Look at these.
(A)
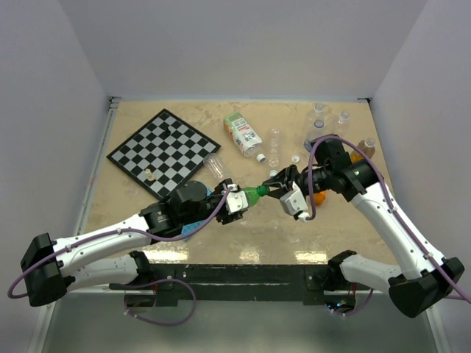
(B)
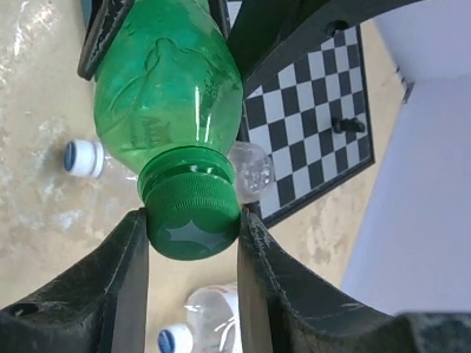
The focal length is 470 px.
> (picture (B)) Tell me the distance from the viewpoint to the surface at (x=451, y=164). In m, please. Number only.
0.803
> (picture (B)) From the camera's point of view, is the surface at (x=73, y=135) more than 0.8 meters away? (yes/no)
No
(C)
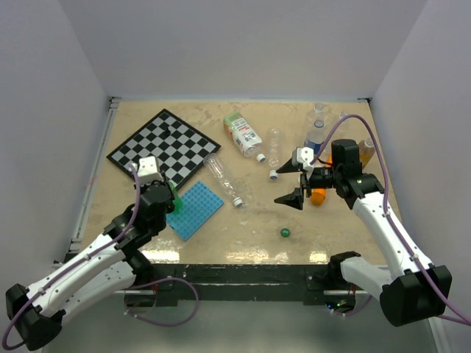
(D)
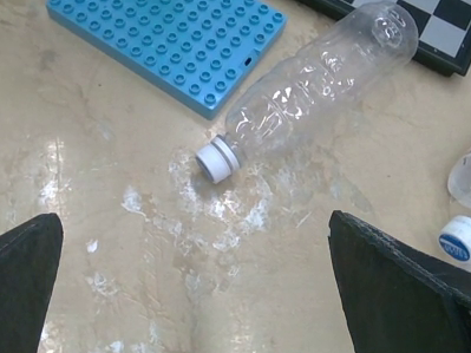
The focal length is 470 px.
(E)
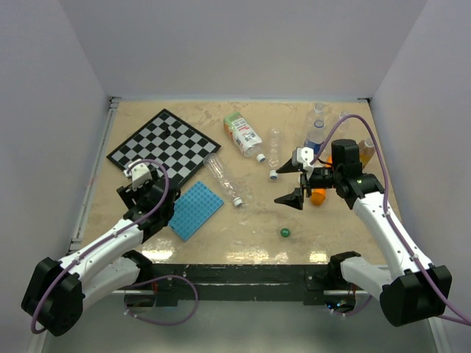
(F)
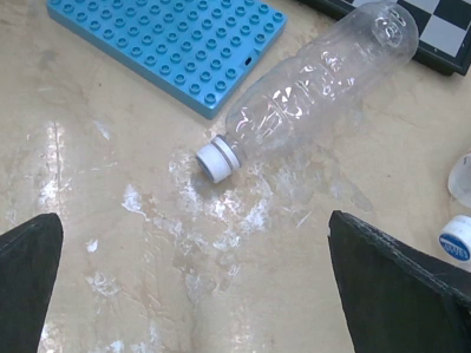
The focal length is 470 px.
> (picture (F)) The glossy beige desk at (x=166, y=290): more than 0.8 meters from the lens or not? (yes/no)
No
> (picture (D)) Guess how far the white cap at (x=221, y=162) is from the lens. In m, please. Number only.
0.357
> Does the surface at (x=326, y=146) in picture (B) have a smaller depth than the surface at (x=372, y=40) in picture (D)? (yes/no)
No
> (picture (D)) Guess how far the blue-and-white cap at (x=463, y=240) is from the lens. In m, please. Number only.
0.340
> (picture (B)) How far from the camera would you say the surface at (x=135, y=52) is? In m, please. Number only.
0.170
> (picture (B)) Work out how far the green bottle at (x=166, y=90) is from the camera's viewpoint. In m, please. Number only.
0.162
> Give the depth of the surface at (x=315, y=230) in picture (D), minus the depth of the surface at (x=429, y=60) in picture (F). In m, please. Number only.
-0.066
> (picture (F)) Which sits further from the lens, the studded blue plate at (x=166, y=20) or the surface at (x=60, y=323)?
studded blue plate at (x=166, y=20)
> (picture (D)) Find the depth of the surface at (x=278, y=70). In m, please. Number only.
0.375
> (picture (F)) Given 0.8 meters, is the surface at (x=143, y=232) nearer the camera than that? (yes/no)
Yes
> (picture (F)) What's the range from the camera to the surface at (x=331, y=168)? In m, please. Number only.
0.404
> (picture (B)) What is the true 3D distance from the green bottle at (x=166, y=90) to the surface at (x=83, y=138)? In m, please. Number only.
0.257
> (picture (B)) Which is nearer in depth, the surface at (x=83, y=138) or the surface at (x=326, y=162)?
surface at (x=83, y=138)
